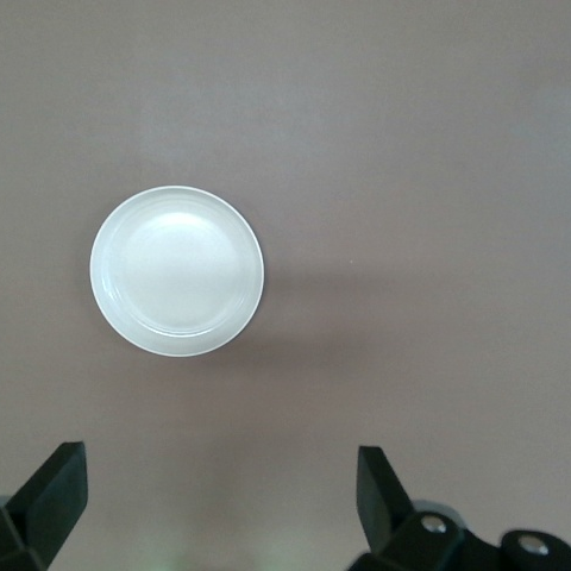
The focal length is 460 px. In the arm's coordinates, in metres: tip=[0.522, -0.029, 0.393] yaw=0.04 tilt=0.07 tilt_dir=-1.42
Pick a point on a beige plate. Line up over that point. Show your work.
Beige plate: at (176, 269)
Going straight down, the gripper lands at: (241, 276)
Gap right in the image ≈ -0.077 m
Gap up in the image ≈ 0.010 m
Image right, in the arm's axes = (cos(yaw), sin(yaw)) = (cos(0.04), sin(0.04)) = (0.999, 0.040)
Image up, in the arm's axes = (-sin(yaw), cos(yaw)) = (-0.040, 0.999)
Move = gap right × image right + gap up × image up = -0.077 × (0.999, 0.040) + 0.010 × (-0.040, 0.999) = (-0.077, 0.007) m
Target = tip + move = (0.522, -0.029) + (-0.077, 0.007) = (0.445, -0.022) m
Distance to move = √((-0.077)² + 0.007²) = 0.077 m
Lined up to begin with (within 0.02 m)? 0.077 ≥ 0.02, so no
